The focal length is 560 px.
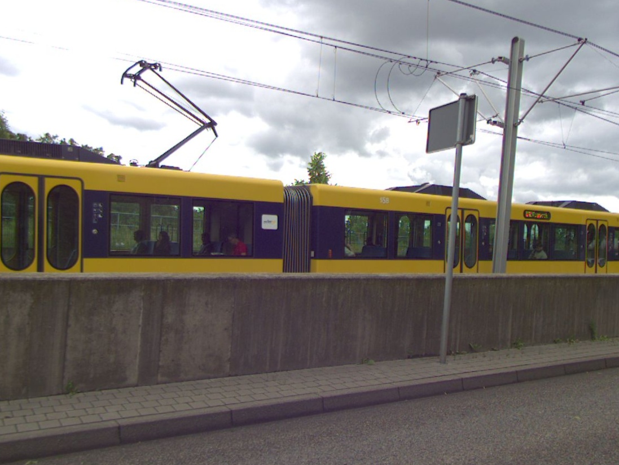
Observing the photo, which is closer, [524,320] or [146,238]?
[524,320]

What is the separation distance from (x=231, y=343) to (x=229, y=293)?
1.70 ft

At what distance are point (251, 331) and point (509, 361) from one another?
3.52 meters

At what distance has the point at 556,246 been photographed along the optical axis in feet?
62.9

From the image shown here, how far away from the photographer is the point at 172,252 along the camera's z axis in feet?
35.8

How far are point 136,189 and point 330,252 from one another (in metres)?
5.09

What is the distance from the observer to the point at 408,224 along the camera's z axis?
49.0 feet

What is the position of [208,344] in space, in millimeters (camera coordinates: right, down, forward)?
(-1062, 1128, 5709)

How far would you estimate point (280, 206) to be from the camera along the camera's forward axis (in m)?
12.7

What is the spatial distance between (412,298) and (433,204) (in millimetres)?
8446

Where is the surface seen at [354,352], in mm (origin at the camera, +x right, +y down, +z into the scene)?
(541, 1405, 6816)

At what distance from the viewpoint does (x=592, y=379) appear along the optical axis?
721 centimetres

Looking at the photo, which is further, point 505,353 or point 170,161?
point 170,161

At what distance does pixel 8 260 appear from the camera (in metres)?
9.19

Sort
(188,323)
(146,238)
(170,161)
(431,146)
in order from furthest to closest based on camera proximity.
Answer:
1. (170,161)
2. (146,238)
3. (431,146)
4. (188,323)

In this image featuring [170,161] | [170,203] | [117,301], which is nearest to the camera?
[117,301]

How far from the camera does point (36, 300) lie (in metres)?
4.74

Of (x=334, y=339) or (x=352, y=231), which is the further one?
(x=352, y=231)

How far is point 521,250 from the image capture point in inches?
721

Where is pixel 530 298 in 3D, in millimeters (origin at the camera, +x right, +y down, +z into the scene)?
(3388, 979, 8865)

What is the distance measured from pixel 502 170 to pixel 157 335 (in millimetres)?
12733

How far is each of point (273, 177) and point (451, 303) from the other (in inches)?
227

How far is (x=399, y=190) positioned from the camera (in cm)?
1467
